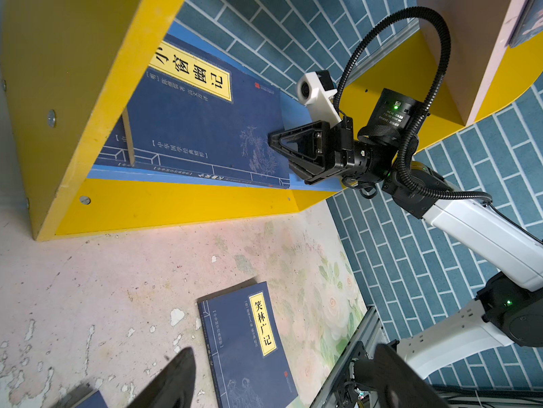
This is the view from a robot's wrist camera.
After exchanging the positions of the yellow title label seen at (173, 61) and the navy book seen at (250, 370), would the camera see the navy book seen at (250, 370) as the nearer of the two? Yes.
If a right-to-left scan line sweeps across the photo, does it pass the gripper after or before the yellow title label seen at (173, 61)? Before.
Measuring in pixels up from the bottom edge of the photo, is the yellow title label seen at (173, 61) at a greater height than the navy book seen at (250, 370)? Yes.
